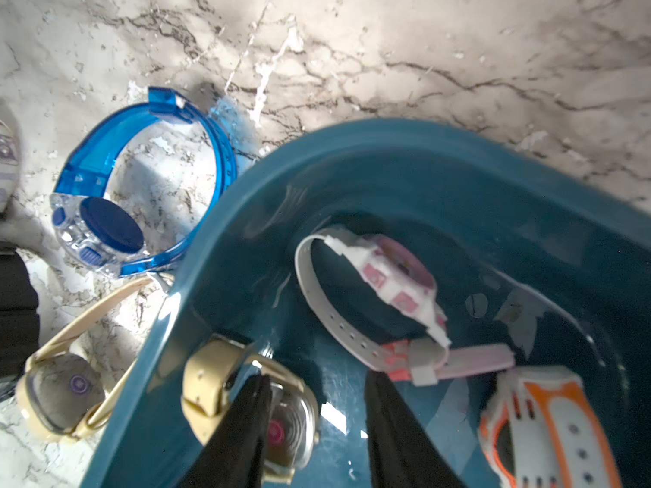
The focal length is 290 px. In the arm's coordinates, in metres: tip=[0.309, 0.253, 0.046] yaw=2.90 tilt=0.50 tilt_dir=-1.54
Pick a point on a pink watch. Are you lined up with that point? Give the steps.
Pink watch: at (394, 280)
Where the gripper would land: (321, 349)
Error right in the picture: about 0.028 m
Error up in the picture: about 0.035 m
Picture right, in the arm's axes = (cos(yaw), sin(yaw)) = (cos(2.90), sin(2.90)) = (-0.971, 0.239)
Picture up, in the arm's axes = (-sin(yaw), cos(yaw)) = (-0.239, -0.971)
Move = error right * picture right + error up * picture up = 0.028 * (-0.971, 0.239) + 0.035 * (-0.239, -0.971) = (-0.036, -0.027) m
New position = tip + move = (0.309, 0.253) + (-0.036, -0.027) = (0.273, 0.226) m
Distance to move = sqrt((-0.036)^2 + (-0.027)^2) = 0.045 m
Lined up (within 0.02 m)? 0.045 >= 0.02, so no
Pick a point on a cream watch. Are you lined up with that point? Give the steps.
Cream watch: at (210, 387)
Where the gripper would land: (321, 349)
Error right in the picture: about -0.026 m
Error up in the picture: about 0.008 m (measured in the arm's xy plane; from this camera angle, the point appears below the landing spot)
Picture right, in the arm's axes = (cos(yaw), sin(yaw)) = (cos(2.90), sin(2.90)) = (-0.971, 0.239)
Picture up, in the arm's axes = (-sin(yaw), cos(yaw)) = (-0.239, -0.971)
Move = error right * picture right + error up * picture up = -0.026 * (-0.971, 0.239) + 0.008 * (-0.239, -0.971) = (0.023, -0.014) m
New position = tip + move = (0.309, 0.253) + (0.023, -0.014) = (0.332, 0.239) m
Distance to move = sqrt(0.023^2 + (-0.014)^2) = 0.027 m
Lined up (within 0.02 m)? 0.027 >= 0.02, so no
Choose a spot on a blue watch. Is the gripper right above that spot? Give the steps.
Blue watch: at (108, 222)
Where the gripper would land: (321, 349)
Error right in the picture: about -0.092 m
Error up in the picture: about 0.052 m
Picture right, in the arm's axes = (cos(yaw), sin(yaw)) = (cos(2.90), sin(2.90)) = (-0.971, 0.239)
Picture up, in the arm's axes = (-sin(yaw), cos(yaw)) = (-0.239, -0.971)
Move = error right * picture right + error up * picture up = -0.092 * (-0.971, 0.239) + 0.052 * (-0.239, -0.971) = (0.077, -0.072) m
New position = tip + move = (0.309, 0.253) + (0.077, -0.072) = (0.386, 0.181) m
Distance to move = sqrt(0.077^2 + (-0.072)^2) = 0.105 m
Lined up (within 0.02 m)? 0.105 >= 0.02, so no
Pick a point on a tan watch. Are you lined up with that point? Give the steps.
Tan watch: at (63, 387)
Where the gripper would land: (321, 349)
Error right in the picture: about -0.118 m
Error up in the picture: about -0.019 m
Picture right, in the arm's axes = (cos(yaw), sin(yaw)) = (cos(2.90), sin(2.90)) = (-0.971, 0.239)
Picture up, in the arm's axes = (-sin(yaw), cos(yaw)) = (-0.239, -0.971)
Move = error right * picture right + error up * picture up = -0.118 * (-0.971, 0.239) + (-0.019) * (-0.239, -0.971) = (0.119, -0.010) m
New position = tip + move = (0.309, 0.253) + (0.119, -0.010) = (0.428, 0.243) m
Distance to move = sqrt(0.119^2 + (-0.010)^2) = 0.119 m
Lined up (within 0.02 m)? 0.119 >= 0.02, so no
